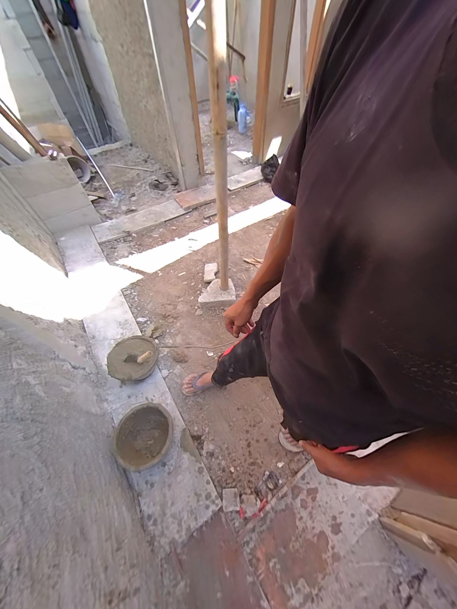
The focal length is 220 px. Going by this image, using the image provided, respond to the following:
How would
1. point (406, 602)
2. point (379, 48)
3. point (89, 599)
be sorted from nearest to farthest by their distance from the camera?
point (379, 48) < point (89, 599) < point (406, 602)

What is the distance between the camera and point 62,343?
3.509 feet

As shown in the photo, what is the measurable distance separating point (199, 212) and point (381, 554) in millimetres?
2524

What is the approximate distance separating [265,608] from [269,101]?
332.6 centimetres

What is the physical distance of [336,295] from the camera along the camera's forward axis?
8.33 inches

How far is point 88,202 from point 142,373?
6.272ft

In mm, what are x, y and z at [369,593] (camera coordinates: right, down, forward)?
(535, 1101, 821)

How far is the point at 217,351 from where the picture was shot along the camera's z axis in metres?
1.379

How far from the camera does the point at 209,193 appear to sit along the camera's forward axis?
2.282 metres

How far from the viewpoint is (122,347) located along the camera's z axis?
3.836ft

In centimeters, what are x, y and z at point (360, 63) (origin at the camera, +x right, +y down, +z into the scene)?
(10.1, -18.5, 16.6)

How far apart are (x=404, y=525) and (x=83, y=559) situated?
3.472ft

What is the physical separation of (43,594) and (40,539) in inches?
3.78

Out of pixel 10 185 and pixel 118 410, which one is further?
pixel 10 185

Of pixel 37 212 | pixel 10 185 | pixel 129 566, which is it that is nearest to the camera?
pixel 129 566

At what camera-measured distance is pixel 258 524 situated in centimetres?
91.5

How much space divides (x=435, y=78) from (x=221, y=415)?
130.5 cm

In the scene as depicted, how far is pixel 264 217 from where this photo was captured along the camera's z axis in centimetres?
215.5

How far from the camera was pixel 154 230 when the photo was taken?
7.033ft

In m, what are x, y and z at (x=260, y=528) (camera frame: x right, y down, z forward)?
(0.137, 0.944, 0.910)

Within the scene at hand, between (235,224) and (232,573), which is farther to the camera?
(235,224)

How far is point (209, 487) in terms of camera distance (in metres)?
0.972

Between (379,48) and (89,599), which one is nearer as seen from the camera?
(379,48)
